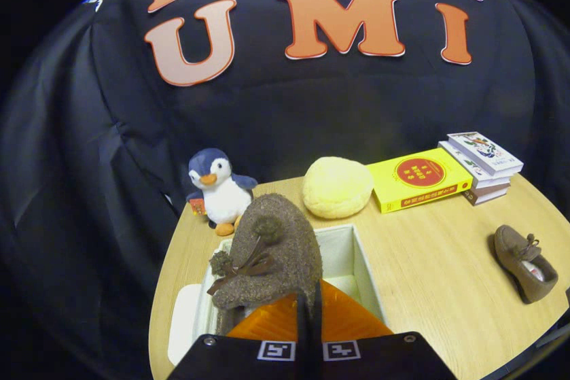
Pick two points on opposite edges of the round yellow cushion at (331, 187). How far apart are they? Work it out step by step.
Physical size ≈ 15.4 cm
Endpoints: (303, 187), (372, 187)
Size in pixels = 372 - 303 = 69 px
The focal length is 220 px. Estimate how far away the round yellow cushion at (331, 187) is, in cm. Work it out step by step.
Distance from the camera = focal length * physical size / size in pixels = 220 * 15.4 / 69 = 49.1 cm
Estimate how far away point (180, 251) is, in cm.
48.1
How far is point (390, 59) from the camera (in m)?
0.526
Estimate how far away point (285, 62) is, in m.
0.521
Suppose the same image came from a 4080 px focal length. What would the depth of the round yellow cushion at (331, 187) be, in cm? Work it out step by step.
Distance from the camera = focal length * physical size / size in pixels = 4080 * 15.4 / 69 = 910.6 cm
